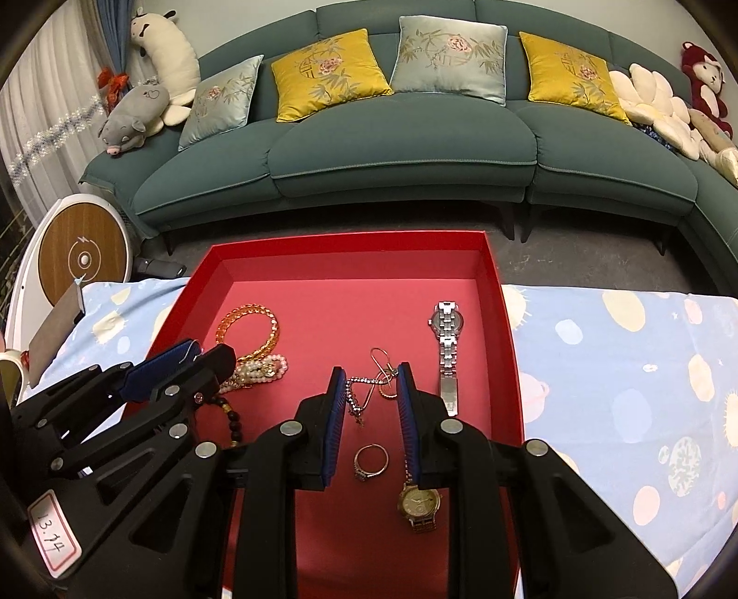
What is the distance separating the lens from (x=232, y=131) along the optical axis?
0.876 meters

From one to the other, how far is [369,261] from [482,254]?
0.089 meters

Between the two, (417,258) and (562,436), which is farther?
(417,258)

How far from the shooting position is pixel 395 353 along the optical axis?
19.4 cm

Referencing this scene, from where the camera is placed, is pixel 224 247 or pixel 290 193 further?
pixel 290 193

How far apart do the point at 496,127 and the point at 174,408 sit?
30.18 inches

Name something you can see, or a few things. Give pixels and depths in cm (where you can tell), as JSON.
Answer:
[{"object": "gold watch", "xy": [418, 502], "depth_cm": 11.7}, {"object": "ring", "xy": [372, 462]}, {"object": "pale blue spotted cloth", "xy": [625, 369]}, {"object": "red tray", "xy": [351, 240], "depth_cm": 21.5}, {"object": "sparkly chain earring", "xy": [354, 394]}]

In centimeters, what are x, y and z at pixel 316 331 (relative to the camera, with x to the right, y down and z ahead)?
(-4.0, 2.5, 21.6)

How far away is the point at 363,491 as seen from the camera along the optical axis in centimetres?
13.6

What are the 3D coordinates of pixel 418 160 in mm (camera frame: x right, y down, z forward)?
(115, -323, 604)

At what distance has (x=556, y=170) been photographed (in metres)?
0.535

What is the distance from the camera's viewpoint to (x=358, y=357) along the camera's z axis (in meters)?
0.196

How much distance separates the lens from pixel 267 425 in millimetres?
170

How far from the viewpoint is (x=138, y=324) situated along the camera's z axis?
0.259m

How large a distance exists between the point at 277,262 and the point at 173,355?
13.5cm

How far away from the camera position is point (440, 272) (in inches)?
8.89

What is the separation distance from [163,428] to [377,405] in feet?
0.414

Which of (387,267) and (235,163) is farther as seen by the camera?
(235,163)
